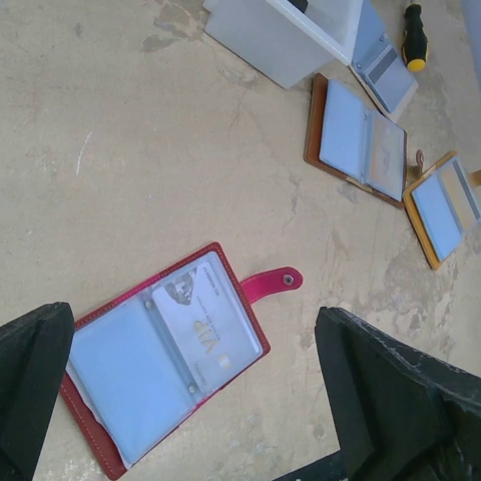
Q1. How far left or right should I steer the arm to line up with the pale grey-white credit card seen at x=207, y=321?
A1. right 0.2 cm

Q2. Is the holder seen at x=135, y=376 leftwards compared to the claw? Answer yes or no.
A2. yes

Q3. Is the pale grey-white credit card seen at x=207, y=321 beyond where the jaws end up after a 20 cm advance along their pointing direction? Answer yes or no.
A3. no

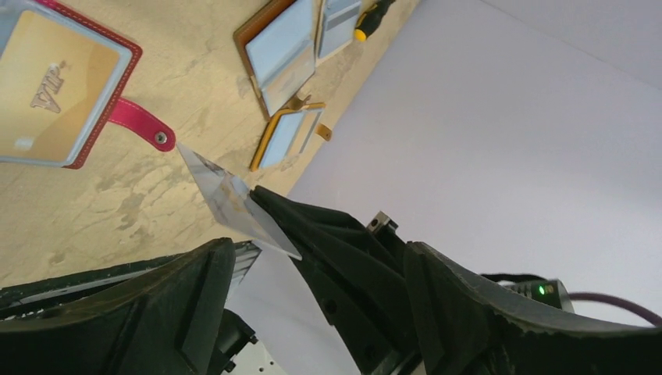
Q4. How far left or right should I steer the arm to line up with the pink strap seen at x=140, y=129?
A4. left 14.7 cm

Q5. Is the pale grey credit card seen at x=234, y=207 leftwards compared to the claw? Answer yes or no.
A5. yes

Q6. Is the pale grey credit card seen at x=234, y=207 beyond where the jaws end up after a 5.2 cm advance along their pointing direction? Answer yes or no.
A6. no

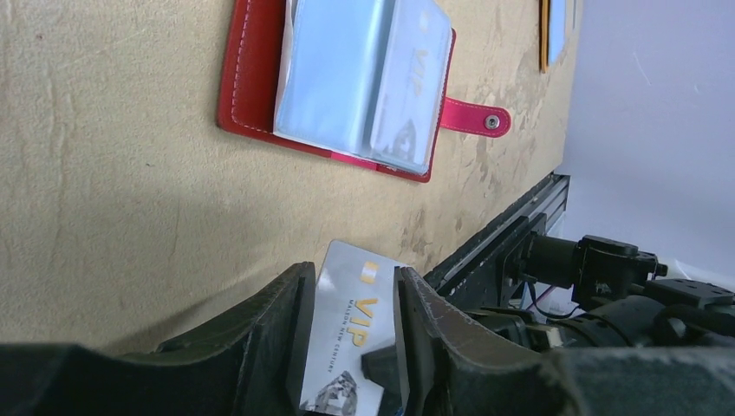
Q7. How far left or right should I steer the arm to line up with the black rail seen at x=495, y=242?
A7. right 15.2 cm

Q8. Is the grey-white VIP credit card seen at x=355, y=321 beyond where the jaws end up after a 0.9 cm advance along their pointing direction? Answer yes or no.
A8. yes

